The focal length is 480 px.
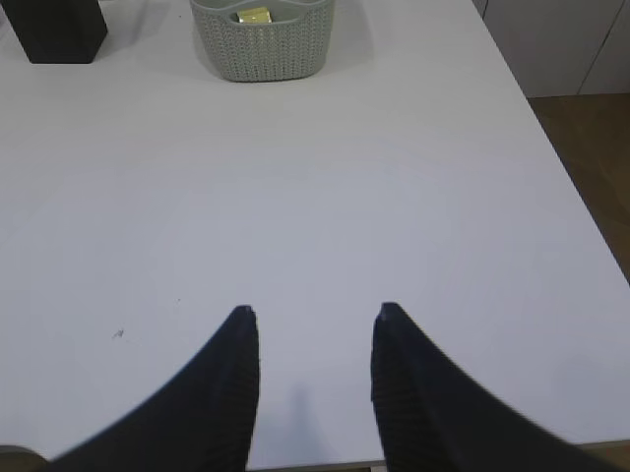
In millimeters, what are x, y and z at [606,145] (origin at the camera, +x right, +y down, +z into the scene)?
(888, -221, 1490)

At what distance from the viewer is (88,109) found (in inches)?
20.18

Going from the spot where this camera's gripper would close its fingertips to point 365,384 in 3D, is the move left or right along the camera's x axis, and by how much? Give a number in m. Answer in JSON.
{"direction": "right", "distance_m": 0.034}

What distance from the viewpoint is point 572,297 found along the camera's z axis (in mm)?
369

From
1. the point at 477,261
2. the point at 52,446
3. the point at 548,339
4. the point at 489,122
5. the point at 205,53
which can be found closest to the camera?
the point at 52,446

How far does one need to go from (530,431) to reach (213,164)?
0.420m

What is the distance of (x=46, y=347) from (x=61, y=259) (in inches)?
3.02

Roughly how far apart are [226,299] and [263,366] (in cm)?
6.1

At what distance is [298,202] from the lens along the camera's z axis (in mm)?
430

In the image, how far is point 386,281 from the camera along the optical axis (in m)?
0.378

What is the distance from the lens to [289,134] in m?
0.488

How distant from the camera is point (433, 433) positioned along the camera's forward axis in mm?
68

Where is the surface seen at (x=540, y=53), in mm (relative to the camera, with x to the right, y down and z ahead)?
(693, -506, 1504)

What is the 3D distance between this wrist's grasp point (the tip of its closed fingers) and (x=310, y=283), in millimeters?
258

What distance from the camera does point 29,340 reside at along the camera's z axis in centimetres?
34.9

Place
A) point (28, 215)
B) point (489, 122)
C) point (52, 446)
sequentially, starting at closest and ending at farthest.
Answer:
point (52, 446) → point (28, 215) → point (489, 122)

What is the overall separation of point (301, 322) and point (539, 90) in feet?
5.106

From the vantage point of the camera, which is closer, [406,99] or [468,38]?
[406,99]

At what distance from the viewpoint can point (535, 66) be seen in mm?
1540

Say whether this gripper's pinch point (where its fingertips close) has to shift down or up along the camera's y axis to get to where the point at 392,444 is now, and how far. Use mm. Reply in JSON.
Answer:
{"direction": "down", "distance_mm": 22}

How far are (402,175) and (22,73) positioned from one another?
44.5 centimetres

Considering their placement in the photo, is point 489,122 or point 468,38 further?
point 468,38

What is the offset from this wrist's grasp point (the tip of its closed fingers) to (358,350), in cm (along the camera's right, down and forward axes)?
(3.1, 6.9, 22.2)

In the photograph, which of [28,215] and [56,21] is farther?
[56,21]

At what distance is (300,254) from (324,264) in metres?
0.021

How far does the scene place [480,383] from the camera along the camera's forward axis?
0.329 metres

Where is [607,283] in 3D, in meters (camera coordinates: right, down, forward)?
(0.225, 0.051, 0.376)
